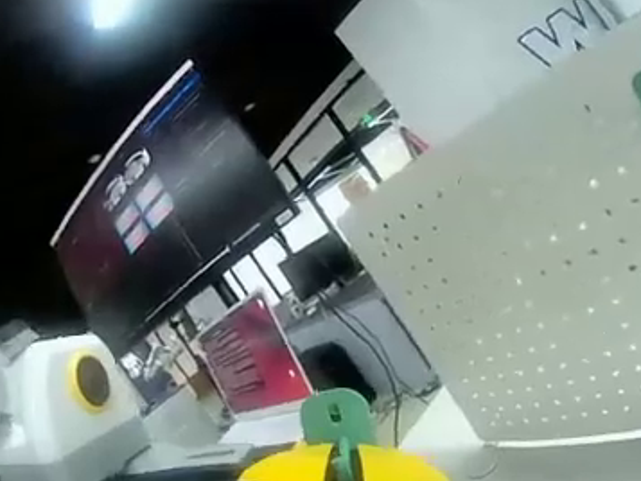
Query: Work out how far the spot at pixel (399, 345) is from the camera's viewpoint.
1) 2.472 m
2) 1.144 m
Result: 1) 2.472 m
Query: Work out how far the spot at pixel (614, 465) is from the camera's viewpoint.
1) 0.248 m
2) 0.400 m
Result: 1) 0.248 m
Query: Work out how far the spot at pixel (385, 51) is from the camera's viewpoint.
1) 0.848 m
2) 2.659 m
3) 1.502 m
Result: 2) 2.659 m
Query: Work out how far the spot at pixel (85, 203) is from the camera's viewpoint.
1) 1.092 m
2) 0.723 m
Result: 2) 0.723 m
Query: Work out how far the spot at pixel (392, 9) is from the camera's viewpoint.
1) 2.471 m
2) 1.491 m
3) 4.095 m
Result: 1) 2.471 m
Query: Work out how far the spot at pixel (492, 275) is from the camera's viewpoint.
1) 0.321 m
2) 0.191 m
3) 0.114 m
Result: 1) 0.321 m
